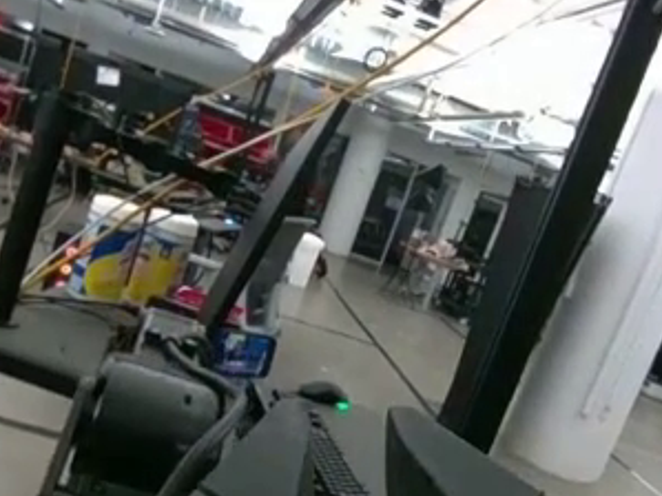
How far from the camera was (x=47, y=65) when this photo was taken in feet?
17.420

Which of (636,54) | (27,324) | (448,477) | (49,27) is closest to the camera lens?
(448,477)

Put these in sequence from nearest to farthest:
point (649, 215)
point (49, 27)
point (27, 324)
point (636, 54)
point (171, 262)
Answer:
point (636, 54), point (27, 324), point (171, 262), point (649, 215), point (49, 27)

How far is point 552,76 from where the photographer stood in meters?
5.218

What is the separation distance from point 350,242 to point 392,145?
31.89 inches

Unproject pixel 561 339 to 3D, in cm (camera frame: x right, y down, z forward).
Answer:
(134.7, 54.8, 426.2)

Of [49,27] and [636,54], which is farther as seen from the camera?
[49,27]

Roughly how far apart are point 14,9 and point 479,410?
555.1 cm

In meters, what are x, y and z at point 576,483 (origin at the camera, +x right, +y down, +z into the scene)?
(1.403, 1.354, 4.075)

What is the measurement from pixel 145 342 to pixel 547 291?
0.457 metres

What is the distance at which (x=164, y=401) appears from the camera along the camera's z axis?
322 mm

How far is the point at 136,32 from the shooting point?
5419mm

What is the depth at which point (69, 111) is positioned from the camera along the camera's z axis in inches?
43.29

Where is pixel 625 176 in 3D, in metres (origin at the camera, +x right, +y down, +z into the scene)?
(1.612, -0.385, 4.076)

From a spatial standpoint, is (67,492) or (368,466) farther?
(368,466)

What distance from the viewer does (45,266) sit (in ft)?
4.210

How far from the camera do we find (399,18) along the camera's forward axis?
5322 millimetres

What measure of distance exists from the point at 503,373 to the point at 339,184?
486.5 centimetres

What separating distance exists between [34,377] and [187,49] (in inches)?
186.63

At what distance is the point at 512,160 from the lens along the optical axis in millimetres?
5595

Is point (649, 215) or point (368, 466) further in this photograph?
point (649, 215)

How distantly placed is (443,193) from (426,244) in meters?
0.416

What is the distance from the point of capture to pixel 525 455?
4.352 meters
